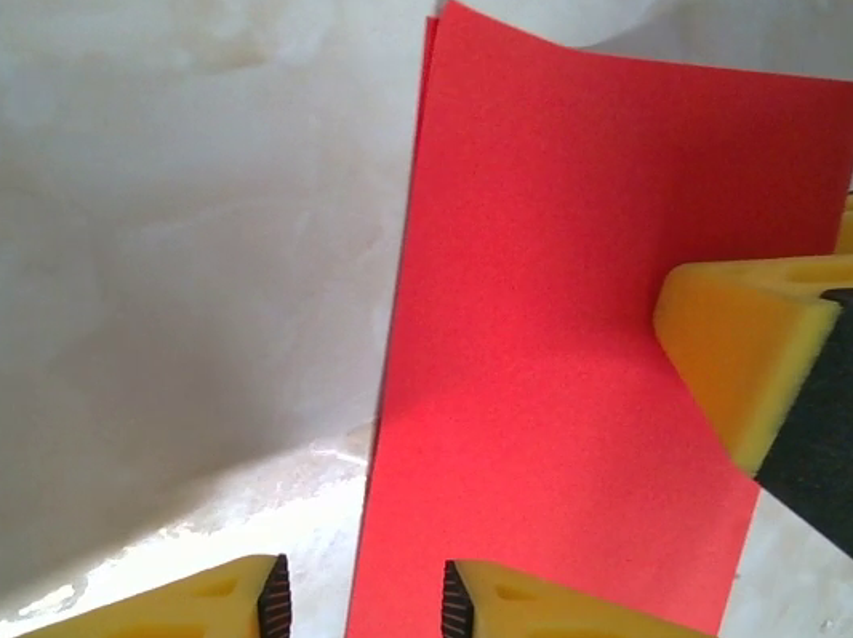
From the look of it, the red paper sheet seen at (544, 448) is 14.1 cm from the camera.
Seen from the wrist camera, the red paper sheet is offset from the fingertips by 4.0 cm right.
